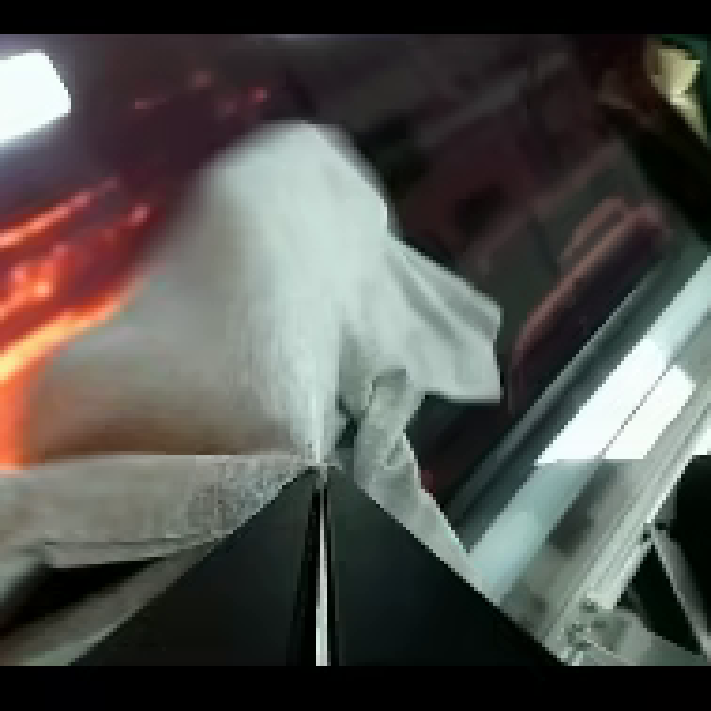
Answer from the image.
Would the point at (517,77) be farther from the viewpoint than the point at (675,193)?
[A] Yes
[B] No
[B] No
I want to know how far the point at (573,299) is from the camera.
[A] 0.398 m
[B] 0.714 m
[B] 0.714 m
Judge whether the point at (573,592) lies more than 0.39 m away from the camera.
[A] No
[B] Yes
[B] Yes
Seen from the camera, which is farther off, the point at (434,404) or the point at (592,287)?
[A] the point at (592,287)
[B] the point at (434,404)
[A] the point at (592,287)
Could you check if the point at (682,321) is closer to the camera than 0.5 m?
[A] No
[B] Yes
[A] No
